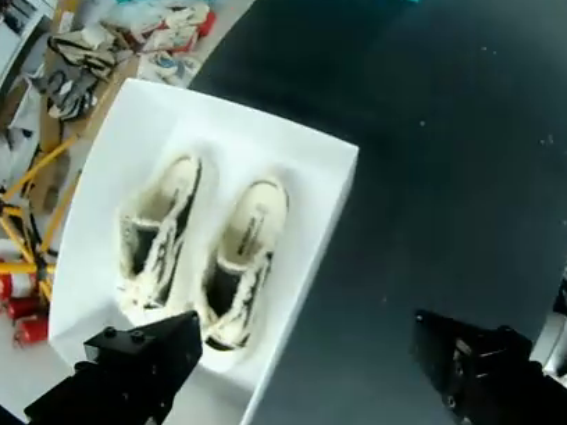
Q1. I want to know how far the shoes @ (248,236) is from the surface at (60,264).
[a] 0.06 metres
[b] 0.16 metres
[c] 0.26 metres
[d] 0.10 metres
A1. c

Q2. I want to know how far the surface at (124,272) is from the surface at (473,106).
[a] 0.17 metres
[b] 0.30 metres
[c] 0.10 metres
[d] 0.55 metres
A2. d

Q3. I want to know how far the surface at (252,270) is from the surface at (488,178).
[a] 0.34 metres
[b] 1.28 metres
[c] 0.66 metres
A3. a

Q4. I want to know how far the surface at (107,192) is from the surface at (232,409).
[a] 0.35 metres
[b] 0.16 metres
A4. a

